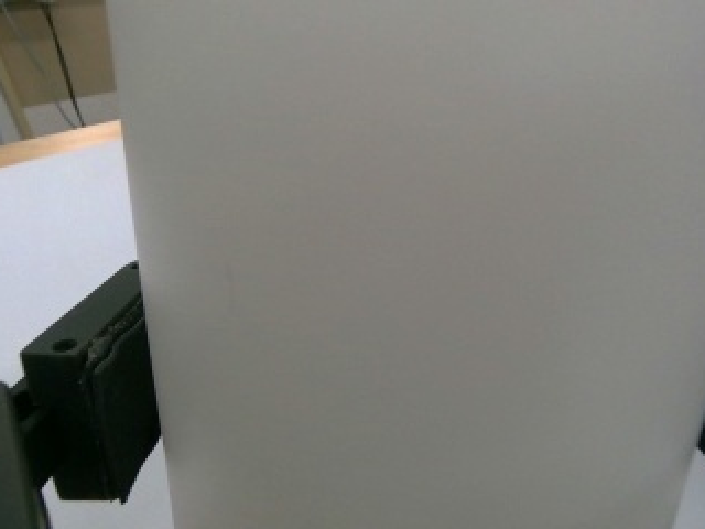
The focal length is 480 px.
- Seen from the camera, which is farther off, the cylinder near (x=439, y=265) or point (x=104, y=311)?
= point (x=104, y=311)
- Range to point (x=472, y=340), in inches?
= 2
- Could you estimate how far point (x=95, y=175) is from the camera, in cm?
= 31
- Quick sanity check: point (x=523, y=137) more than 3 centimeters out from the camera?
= Yes
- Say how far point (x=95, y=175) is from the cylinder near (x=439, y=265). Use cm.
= 32
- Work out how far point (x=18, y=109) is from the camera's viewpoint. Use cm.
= 135
